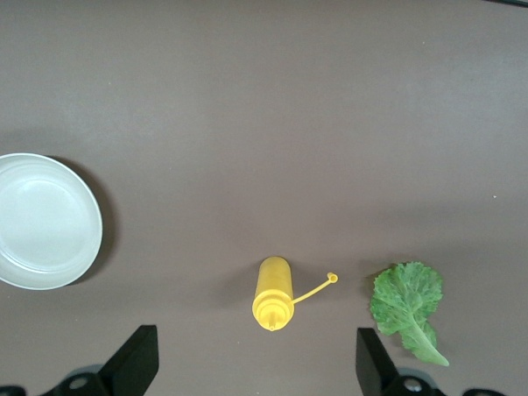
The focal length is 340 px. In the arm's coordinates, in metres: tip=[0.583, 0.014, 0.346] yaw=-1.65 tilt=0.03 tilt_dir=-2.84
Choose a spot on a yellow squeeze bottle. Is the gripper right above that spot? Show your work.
Yellow squeeze bottle: pixel (273, 302)
Going straight down, the gripper lands at: (270, 219)
Gap right in the picture ≈ 0.004 m
Gap up in the picture ≈ -0.070 m
Picture right, in the arm's axes = (cos(yaw), sin(yaw)) = (cos(-1.65), sin(-1.65)) = (-0.079, -0.997)
Picture up, in the arm's axes = (-sin(yaw), cos(yaw)) = (0.997, -0.079)
Move = gap right × picture right + gap up × picture up = 0.004 × (-0.079, -0.997) + (-0.070) × (0.997, -0.079) = (-0.070, 0.002) m
Goal = tip + move = (0.583, 0.014) + (-0.070, 0.002) = (0.513, 0.016) m
Length of the move = √((-0.070)² + 0.002²) = 0.070 m
Lined up (within 0.02 m)? 0.070 ≥ 0.02, so no
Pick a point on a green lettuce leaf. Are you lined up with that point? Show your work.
Green lettuce leaf: pixel (407, 289)
Going straight down, the gripper lands at: (270, 219)
Gap right in the picture ≈ 0.204 m
Gap up in the picture ≈ -0.109 m
Picture right, in the arm's axes = (cos(yaw), sin(yaw)) = (cos(-1.65), sin(-1.65)) = (-0.079, -0.997)
Picture up, in the arm's axes = (-sin(yaw), cos(yaw)) = (0.997, -0.079)
Move = gap right × picture right + gap up × picture up = 0.204 × (-0.079, -0.997) + (-0.109) × (0.997, -0.079) = (-0.125, -0.195) m
Goal = tip + move = (0.583, 0.014) + (-0.125, -0.195) = (0.458, -0.181) m
Length of the move = √((-0.125)² + (-0.195)²) = 0.232 m
Lined up (within 0.02 m)? 0.232 ≥ 0.02, so no
